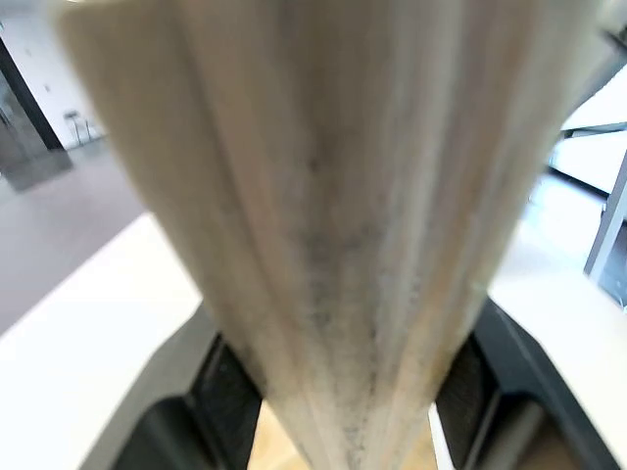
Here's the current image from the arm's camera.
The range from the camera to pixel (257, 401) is 7 centimeters.
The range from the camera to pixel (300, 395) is 7 centimeters.
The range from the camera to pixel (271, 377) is 6 centimeters.
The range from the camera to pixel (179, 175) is 4 centimeters.
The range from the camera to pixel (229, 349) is 6 centimeters.
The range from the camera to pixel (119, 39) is 3 centimeters.
